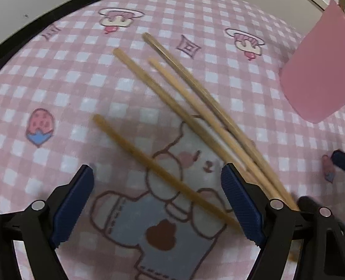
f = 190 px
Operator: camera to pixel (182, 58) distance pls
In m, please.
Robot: around 0.165 m
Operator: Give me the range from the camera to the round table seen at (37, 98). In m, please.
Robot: around 0.127 m
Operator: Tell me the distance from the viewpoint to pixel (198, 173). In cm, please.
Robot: around 13.1 cm
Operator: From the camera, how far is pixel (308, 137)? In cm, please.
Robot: around 16.0 cm
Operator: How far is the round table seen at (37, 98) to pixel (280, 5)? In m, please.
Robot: around 0.479 m
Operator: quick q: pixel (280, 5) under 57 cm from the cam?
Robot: yes
